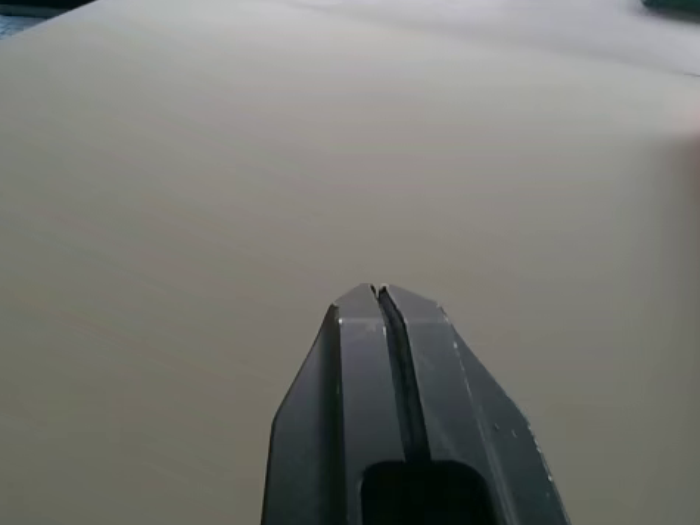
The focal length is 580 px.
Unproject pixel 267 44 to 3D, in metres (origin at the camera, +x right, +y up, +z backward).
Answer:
(-0.045, 0.119, -0.317)

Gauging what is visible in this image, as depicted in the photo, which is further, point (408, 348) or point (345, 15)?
point (345, 15)

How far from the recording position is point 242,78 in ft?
0.912

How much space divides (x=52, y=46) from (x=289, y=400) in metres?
0.289

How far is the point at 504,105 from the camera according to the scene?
28.5 cm

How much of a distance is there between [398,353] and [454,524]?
2.1cm

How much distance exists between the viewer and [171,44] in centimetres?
30.7

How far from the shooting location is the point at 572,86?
312mm

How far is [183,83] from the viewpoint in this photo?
0.269 meters

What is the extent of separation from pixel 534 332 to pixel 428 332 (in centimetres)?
10.0

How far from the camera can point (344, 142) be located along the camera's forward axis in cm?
23.8

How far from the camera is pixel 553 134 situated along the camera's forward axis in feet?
0.870

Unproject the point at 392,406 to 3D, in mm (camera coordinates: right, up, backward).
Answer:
(5, -16, -66)

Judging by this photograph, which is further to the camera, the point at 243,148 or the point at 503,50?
the point at 503,50

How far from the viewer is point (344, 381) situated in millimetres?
69

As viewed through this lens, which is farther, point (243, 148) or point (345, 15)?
point (345, 15)

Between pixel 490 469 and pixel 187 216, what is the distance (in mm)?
150

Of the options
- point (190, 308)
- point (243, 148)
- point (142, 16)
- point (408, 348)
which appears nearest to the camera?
point (408, 348)

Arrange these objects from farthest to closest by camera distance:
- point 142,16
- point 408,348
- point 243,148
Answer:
point 142,16, point 243,148, point 408,348

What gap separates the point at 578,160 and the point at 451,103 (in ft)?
0.213

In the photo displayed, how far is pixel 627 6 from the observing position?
471 millimetres

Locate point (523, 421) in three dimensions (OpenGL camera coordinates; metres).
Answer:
(0.021, -0.019, -0.069)

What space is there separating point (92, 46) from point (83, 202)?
14.4 centimetres
